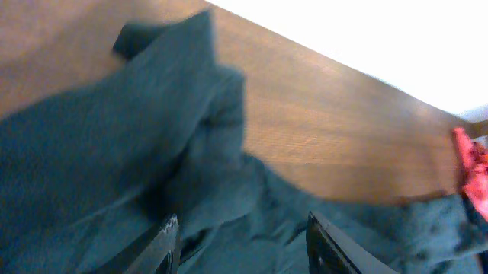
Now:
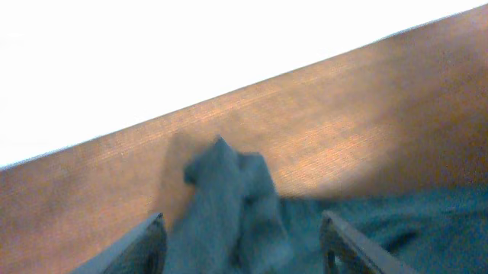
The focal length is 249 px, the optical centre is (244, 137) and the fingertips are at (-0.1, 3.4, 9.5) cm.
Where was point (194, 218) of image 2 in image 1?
[115, 101]
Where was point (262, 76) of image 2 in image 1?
[272, 27]
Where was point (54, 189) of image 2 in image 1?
out of view
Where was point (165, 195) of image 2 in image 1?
[69, 55]
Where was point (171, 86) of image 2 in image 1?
out of view
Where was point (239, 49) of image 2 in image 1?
out of view
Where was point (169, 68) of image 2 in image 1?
out of view
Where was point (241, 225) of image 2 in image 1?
[186, 147]
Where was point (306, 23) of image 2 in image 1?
out of view
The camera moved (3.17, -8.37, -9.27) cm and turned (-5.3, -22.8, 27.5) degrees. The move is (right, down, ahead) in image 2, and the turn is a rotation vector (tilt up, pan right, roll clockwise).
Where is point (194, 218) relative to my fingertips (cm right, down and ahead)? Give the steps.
In image 1: (115, 101)
Lens distortion: small
Without the rotation = (115, 101) rotated by (5.3, 22.8, -27.5) degrees = (214, 119)
Disparity in y = 119 − 218 = -99 px
Pixels from centre = 119 − 137 = -18 px
Depth = (focal length × move down − pixels from centre × move ahead) ÷ disparity = (249 × (-8.37) − (-18) × (-9.27)) ÷ (-99) = (-2084.13 − 166.86) ÷ (-99) = -2250.99 ÷ (-99) = 22.7 cm
Right of the camera = (x − centre x) × depth ÷ focal length = (194 − 244) × 22.7 ÷ 249 = -4.6 cm
Down from the camera = (y − centre y) × depth ÷ focal length = (218 − 137) × 22.7 ÷ 249 = 7.4 cm
Offset = (right, down, depth) − fingertips = (-4.6, 7.4, 22.7) − (-0.1, 3.4, 9.5) = (-4.5, 4.0, 13.2) cm
Between the fingers? no
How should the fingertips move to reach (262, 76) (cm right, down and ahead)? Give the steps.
In image 1: (272, 27)
Lens distortion: small
Without the rotation = (272, 27) rotated by (5.3, 22.8, -27.5) degrees = (311, -38)
Disparity in y = -38 − 76 = -114 px
Pixels from centre = -38 − 137 = -175 px
Depth = (focal length × move down − pixels from centre × move ahead) ÷ disparity = (249 × (-8.37) − (-175) × (-9.27)) ÷ (-114) = (-2084.13 − 1622.25) ÷ (-114) = -3706.38 ÷ (-114) = 32.5 cm
Right of the camera = (x − centre x) × depth ÷ focal length = (262 − 244) × 32.5 ÷ 249 = 2.3 cm
Down from the camera = (y − centre y) × depth ÷ focal length = (76 − 137) × 32.5 ÷ 249 = -8.0 cm
Offset = (right, down, depth) − fingertips = (2.3, -8.0, 32.5) − (-0.1, 3.4, 9.5) = (2.4, -11.4, 23.0) cm
Between the fingers? no
